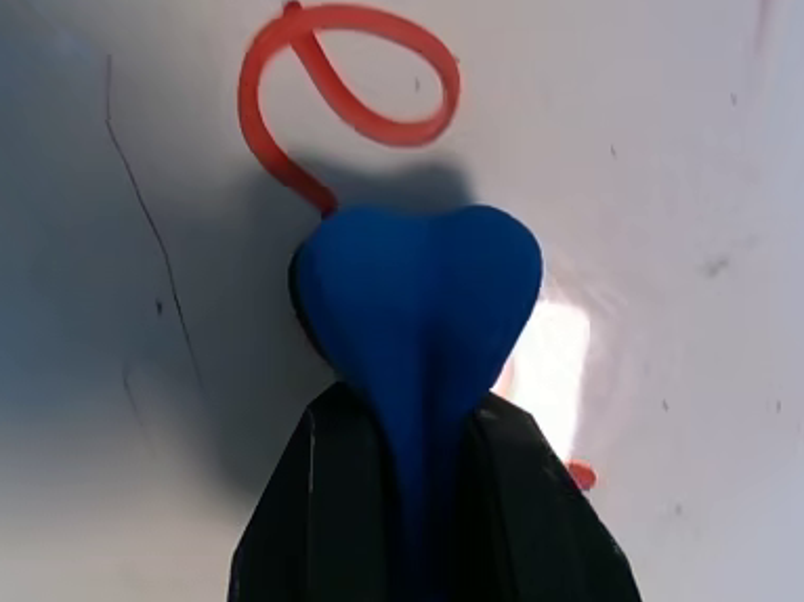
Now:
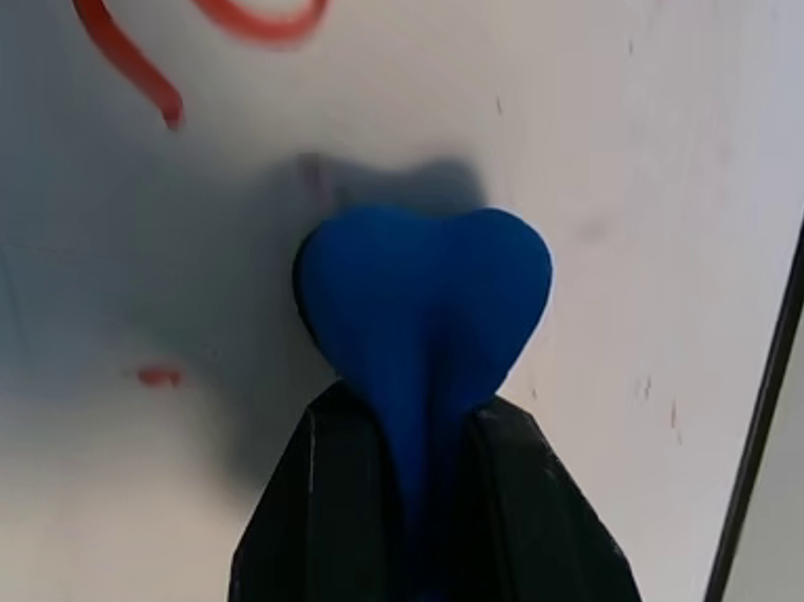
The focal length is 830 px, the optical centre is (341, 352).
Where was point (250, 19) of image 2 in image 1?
[392, 126]
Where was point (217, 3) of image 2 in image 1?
[362, 116]
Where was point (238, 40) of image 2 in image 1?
[382, 145]
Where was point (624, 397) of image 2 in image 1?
[758, 417]
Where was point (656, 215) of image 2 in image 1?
[771, 246]
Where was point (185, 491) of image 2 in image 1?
hidden
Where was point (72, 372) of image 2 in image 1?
[259, 443]
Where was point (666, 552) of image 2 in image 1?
out of view
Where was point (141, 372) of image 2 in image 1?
hidden
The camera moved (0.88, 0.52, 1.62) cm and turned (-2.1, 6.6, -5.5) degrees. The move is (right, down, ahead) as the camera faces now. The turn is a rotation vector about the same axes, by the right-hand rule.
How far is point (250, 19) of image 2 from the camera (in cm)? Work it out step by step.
Match in image 1: (392, 126)
Lens distortion: small
Corrected for the turn = (392, 126) rotated by (2.1, -6.6, 5.5) degrees = (320, 95)
Parallax in y = 95 - 19 = 76 px
Pixels from centre = 95 - 352 = -257 px
Depth = (focal length * move down - pixels from centre * move ahead) / parallax = (830 * 0.52 - (-257) * 1.62) / 76 = (431.6 - (-416.34)) / 76 = 847.94 / 76 = 11.2 cm
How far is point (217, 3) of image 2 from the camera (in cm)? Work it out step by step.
Match in image 1: (362, 116)
Lens distortion: small
Corrected for the turn = (362, 116) rotated by (2.1, -6.6, 5.5) degrees = (290, 81)
Parallax in y = 81 - 3 = 78 px
Pixels from centre = 81 - 352 = -271 px
Depth = (focal length * move down - pixels from centre * move ahead) / parallax = (830 * 0.52 - (-271) * 1.62) / 78 = (431.6 - (-439.02)) / 78 = 870.62 / 78 = 11.2 cm
